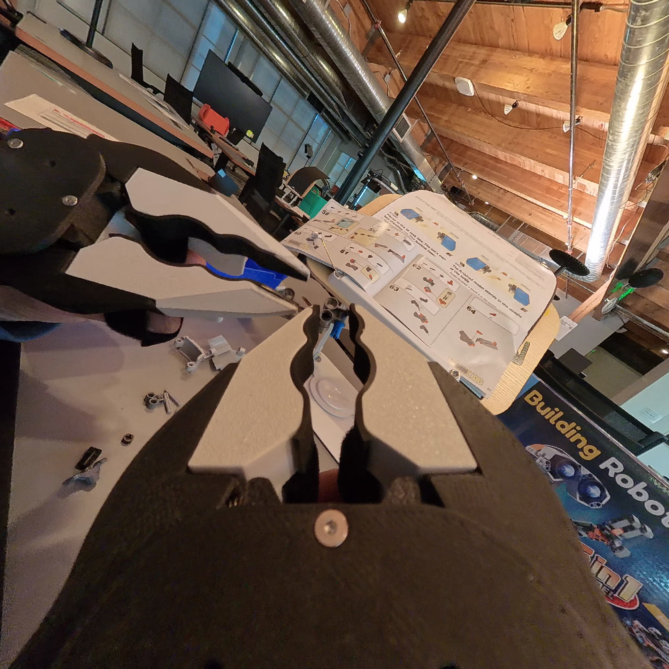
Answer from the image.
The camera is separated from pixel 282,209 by 290.4 centimeters.
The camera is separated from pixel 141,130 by 125.6 centimeters.
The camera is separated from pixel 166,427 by 7.2 centimeters.
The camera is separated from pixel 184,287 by 13.0 centimeters.
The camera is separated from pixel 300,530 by 4.9 centimeters.
